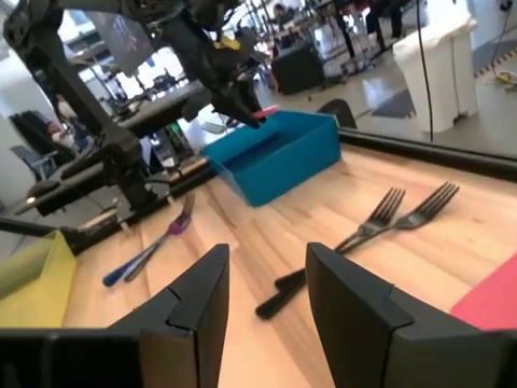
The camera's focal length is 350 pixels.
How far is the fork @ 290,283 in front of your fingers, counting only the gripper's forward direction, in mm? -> 203
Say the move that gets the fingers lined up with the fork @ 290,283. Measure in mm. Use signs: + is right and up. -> (41, -150)
